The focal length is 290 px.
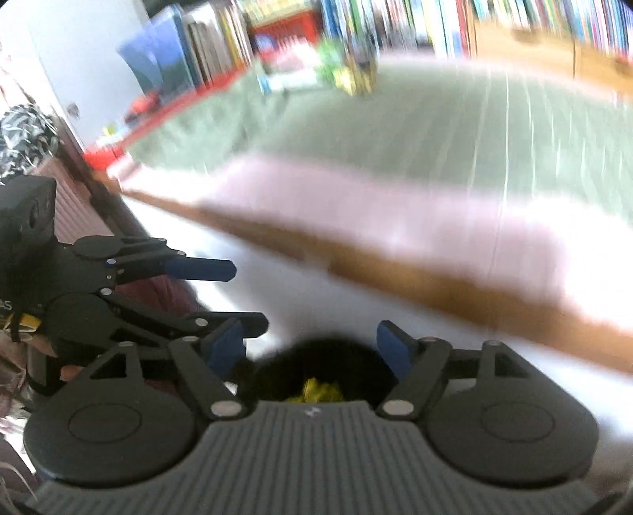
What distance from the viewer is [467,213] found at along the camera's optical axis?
0.582ft

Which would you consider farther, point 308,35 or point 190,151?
point 308,35

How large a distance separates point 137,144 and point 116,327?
388mm

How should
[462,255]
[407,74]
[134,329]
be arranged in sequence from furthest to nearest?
1. [407,74]
2. [462,255]
3. [134,329]

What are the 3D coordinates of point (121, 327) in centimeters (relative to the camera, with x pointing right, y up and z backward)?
(-9.3, -3.6, -11.8)

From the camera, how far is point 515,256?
146 mm

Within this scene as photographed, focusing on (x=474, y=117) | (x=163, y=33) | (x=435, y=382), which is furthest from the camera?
(x=163, y=33)

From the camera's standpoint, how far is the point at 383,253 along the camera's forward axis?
0.180 meters

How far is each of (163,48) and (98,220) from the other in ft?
1.494

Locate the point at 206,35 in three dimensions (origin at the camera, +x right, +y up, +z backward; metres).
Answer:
(-0.259, 0.527, -0.537)

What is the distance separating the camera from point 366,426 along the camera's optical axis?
0.051 metres

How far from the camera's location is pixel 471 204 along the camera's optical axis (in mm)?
181

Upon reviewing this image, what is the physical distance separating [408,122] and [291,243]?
181 millimetres

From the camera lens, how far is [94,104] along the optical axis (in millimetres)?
512

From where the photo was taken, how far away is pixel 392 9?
492mm

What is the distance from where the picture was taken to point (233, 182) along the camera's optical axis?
0.279 m

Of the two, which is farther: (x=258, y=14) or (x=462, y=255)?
(x=258, y=14)

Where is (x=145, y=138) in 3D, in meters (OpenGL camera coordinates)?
(-0.272, 0.185, -0.399)

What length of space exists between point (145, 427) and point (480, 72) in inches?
22.05

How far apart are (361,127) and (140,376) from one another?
29.4cm

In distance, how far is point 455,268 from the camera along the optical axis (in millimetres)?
157

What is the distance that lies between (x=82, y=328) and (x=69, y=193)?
67.8 centimetres

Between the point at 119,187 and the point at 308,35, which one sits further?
the point at 308,35
